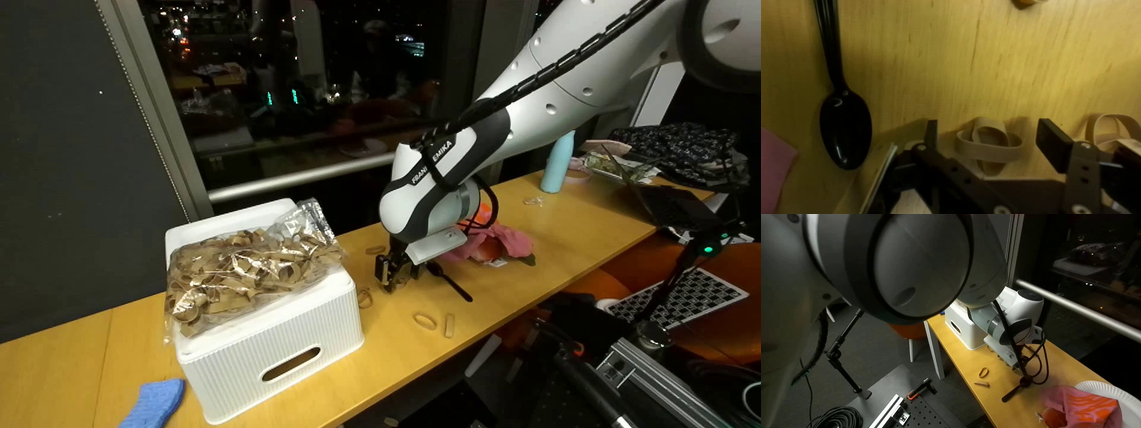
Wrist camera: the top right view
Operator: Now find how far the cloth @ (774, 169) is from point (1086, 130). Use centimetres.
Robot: Best guess: 24.9 cm.
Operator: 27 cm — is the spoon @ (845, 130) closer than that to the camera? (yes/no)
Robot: yes
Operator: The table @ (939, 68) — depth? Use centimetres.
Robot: Its depth is about 15.6 cm.
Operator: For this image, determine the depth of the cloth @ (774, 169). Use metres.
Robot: About 0.168 m.
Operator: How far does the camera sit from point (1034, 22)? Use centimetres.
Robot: It's about 15.0 cm away.
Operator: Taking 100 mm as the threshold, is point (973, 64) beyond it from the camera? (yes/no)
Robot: yes
